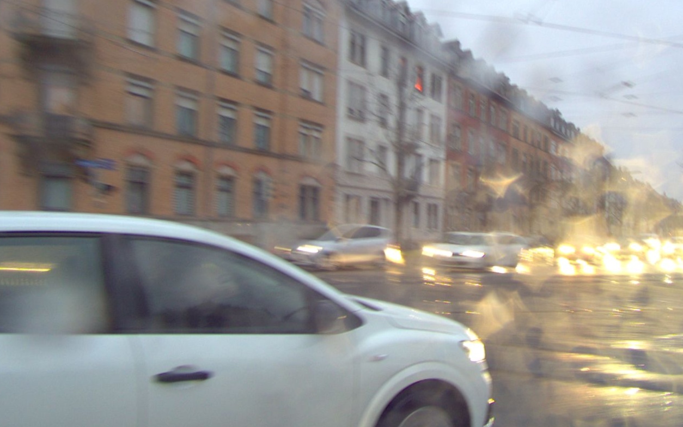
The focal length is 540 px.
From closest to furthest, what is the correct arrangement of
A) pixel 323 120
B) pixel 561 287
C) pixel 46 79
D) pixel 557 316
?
1. pixel 557 316
2. pixel 561 287
3. pixel 46 79
4. pixel 323 120

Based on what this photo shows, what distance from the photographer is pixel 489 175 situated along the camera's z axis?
55.2 meters

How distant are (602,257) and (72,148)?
25561 mm

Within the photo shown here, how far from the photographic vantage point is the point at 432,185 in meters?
44.7

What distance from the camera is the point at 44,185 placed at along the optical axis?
22267mm

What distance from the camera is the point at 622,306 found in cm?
986

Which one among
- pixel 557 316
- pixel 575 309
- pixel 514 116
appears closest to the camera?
pixel 557 316

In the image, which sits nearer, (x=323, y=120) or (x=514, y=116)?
(x=323, y=120)

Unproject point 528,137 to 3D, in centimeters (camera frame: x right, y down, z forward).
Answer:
(2347, -911, 6543)

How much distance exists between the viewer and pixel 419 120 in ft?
142

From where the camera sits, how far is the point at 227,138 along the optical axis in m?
28.1

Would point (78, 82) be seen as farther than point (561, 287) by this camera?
Yes

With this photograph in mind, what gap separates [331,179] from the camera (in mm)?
33825

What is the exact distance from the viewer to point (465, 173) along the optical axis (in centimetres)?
5063

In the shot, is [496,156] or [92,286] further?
[496,156]

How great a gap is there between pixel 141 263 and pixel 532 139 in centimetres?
6834

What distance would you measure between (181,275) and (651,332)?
7.40 meters

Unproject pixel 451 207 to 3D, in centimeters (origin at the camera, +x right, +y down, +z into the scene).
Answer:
(1000, -53, 4782)

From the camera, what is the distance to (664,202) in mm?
26846

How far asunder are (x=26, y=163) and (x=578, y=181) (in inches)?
1702

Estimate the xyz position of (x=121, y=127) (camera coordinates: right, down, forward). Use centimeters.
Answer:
(-897, -336, 2309)

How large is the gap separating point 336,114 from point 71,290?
32410mm

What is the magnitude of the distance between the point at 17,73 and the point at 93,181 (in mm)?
5999
